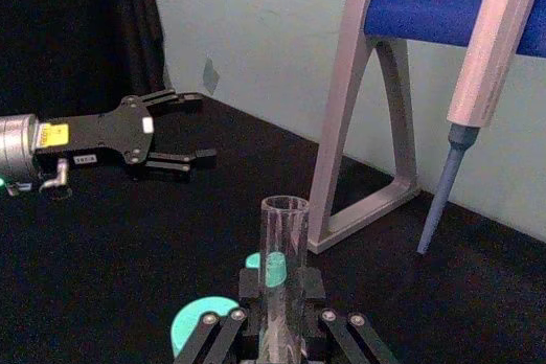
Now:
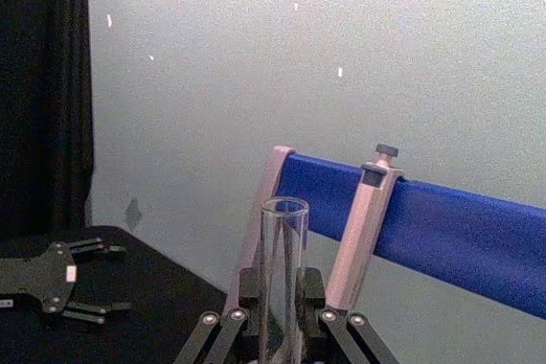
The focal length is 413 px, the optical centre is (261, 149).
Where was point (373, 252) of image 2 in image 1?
[517, 51]
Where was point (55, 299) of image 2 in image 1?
[136, 151]
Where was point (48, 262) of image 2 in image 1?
[123, 115]
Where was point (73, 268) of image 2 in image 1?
[149, 119]
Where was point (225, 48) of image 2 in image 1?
out of view
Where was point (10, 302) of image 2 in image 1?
[94, 157]
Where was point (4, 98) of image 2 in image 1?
out of view
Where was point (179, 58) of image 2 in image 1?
out of view
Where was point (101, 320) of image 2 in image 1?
[187, 168]
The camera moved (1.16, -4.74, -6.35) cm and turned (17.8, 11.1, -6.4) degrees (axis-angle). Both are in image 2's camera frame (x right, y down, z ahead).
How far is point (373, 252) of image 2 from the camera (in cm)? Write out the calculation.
Same point in image 1: (517, 51)
Lens distortion: small
Corrected for the turn = (517, 51) rotated by (-17.8, -11.1, 6.4) degrees = (416, 206)
Shift in y = 206 − 252 = -46 px
Pixels from centre = 206 − 149 = 57 px
Depth = (focal length × move down − pixels from centre × move ahead) ÷ shift = (413 × (-4.74) − 57 × (-6.35)) ÷ (-46) = (-1957.62 − (-361.95)) ÷ (-46) = -1595.67 ÷ (-46) = 34.7 cm
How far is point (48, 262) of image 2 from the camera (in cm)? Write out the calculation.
Same point in image 1: (123, 115)
Lens distortion: small
Corrected for the turn = (123, 115) rotated by (-17.8, -11.1, 6.4) degrees = (20, 226)
Shift in y = 226 − 262 = -36 px
Pixels from centre = 226 − 149 = 77 px
Depth = (focal length × move down − pixels from centre × move ahead) ÷ shift = (413 × (-4.74) − 77 × (-6.35)) ÷ (-36) = (-1957.62 − (-488.95)) ÷ (-36) = -1468.67 ÷ (-36) = 40.8 cm
